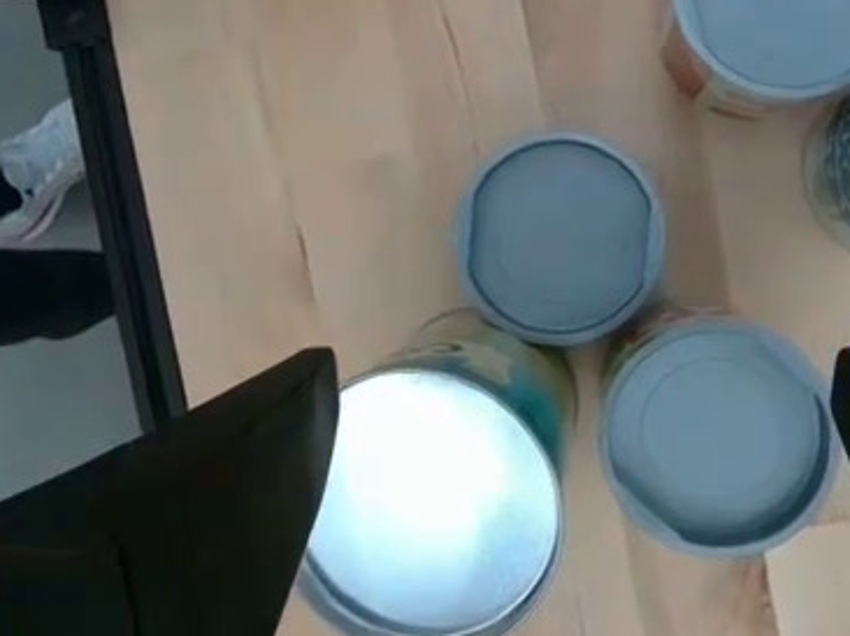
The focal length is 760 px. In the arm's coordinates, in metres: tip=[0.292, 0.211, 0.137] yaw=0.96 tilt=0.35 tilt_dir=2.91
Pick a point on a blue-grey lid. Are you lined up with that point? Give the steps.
Blue-grey lid: at (560, 226)
Where the gripper would land: (616, 295)
Gap right in the picture ≈ -0.017 m
Gap up in the picture ≈ 0.021 m
Picture right, in the arm's axes = (cos(yaw), sin(yaw)) = (cos(0.96), sin(0.96)) = (0.574, 0.819)
Picture up, in the arm's axes = (-sin(yaw), cos(yaw)) = (-0.819, 0.574)
Move = gap right * picture right + gap up * picture up = -0.017 * (0.574, 0.819) + 0.021 * (-0.819, 0.574) = (-0.027, -0.002) m
Target = tip + move = (0.292, 0.211) + (-0.027, -0.002) = (0.265, 0.209) m
Distance to move = sqrt((-0.027)^2 + (-0.002)^2) = 0.027 m
Lined up (within 0.02 m)? 0.027 >= 0.02, so no
